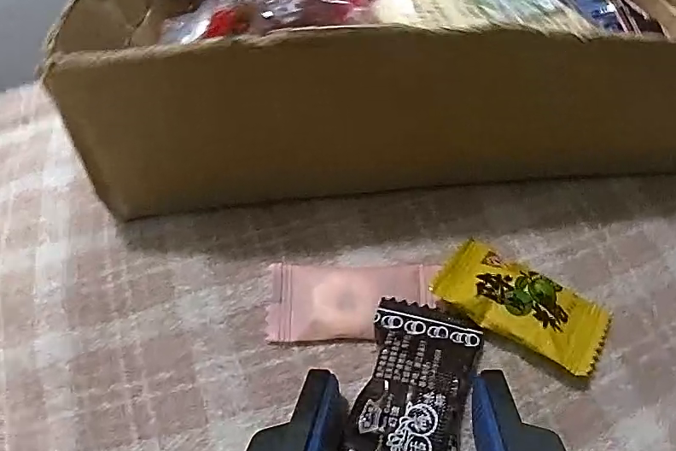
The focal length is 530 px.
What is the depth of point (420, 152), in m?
0.153
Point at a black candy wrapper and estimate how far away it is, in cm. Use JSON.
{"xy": [412, 409], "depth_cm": 12.0}
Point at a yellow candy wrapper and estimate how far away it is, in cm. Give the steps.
Pixel: (523, 307)
Opposite edges: (445, 263), (602, 348)
Size in the image = sqrt((602 - 445)^2 + (348 - 263)^2) = 179 px
Actual size: about 4.9 cm
Depth = focal length * actual size / size in the image = 530 * 4.9 / 179 = 14.5 cm
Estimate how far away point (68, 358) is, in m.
0.125
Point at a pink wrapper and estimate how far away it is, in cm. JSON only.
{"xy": [344, 302], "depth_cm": 14.1}
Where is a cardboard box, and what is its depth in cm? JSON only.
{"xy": [416, 127], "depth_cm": 14.3}
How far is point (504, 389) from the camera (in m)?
0.112
